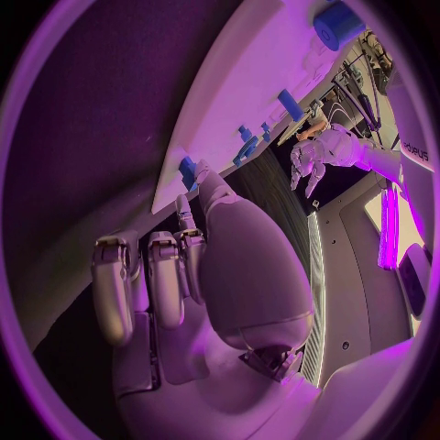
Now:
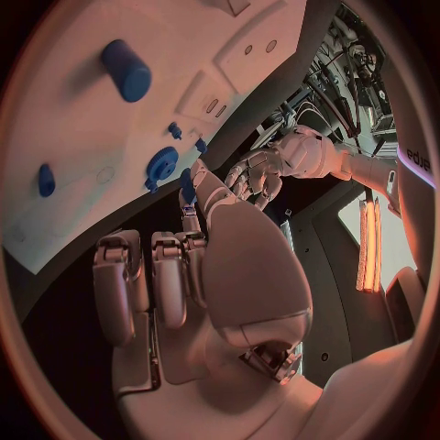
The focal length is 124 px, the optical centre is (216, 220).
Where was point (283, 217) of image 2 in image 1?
[310, 209]
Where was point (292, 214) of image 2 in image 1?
[320, 205]
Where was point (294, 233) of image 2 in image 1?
[321, 225]
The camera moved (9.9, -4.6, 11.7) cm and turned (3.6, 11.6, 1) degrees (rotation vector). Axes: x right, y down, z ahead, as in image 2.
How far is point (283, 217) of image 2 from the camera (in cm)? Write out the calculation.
Same point in image 1: (310, 209)
Lens distortion: too large to triangulate
Depth by eye: about 291.8 cm
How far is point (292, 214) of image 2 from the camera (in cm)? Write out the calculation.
Same point in image 1: (320, 205)
Lens distortion: too large to triangulate
Depth by eye: about 289.9 cm
